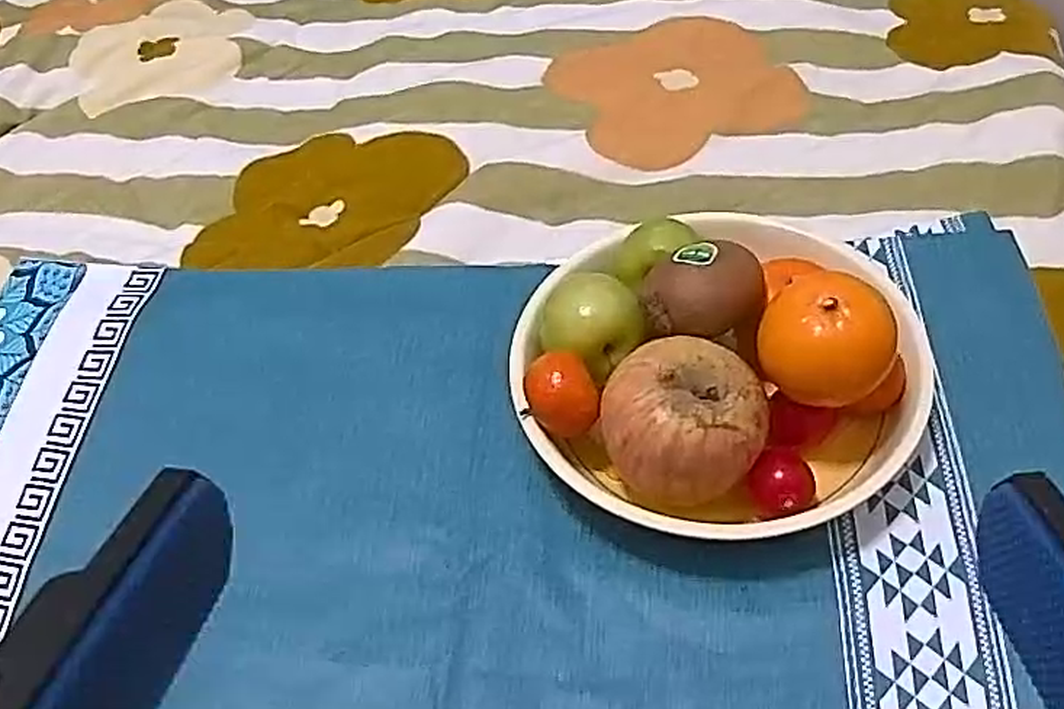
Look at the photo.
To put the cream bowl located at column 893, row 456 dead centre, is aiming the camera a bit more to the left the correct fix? no
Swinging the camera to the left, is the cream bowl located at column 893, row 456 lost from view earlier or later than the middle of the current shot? earlier
